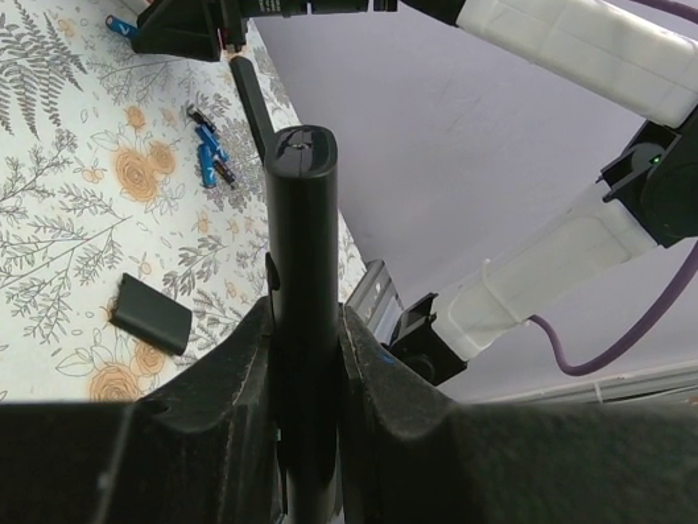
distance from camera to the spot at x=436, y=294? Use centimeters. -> 54.3 cm
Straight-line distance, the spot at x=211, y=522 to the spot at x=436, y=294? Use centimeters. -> 49.8 cm
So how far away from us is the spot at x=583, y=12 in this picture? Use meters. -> 0.369 m
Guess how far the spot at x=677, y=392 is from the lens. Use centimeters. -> 72.6 cm
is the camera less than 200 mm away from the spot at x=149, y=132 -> no
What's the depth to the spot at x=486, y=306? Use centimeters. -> 48.4 cm
